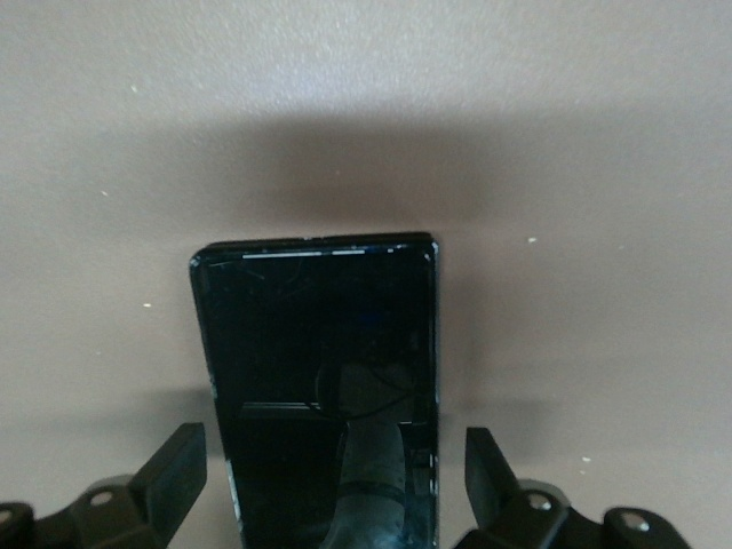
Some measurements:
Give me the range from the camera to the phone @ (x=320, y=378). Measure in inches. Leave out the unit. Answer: 5.2
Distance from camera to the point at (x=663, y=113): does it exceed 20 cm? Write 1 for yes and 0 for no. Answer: 0
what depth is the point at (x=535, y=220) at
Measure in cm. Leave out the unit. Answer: 12.8
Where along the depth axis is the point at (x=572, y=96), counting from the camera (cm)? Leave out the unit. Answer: 11.7
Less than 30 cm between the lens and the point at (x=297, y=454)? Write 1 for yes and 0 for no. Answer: 1
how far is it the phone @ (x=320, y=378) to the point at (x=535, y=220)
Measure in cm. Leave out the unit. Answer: 7.9
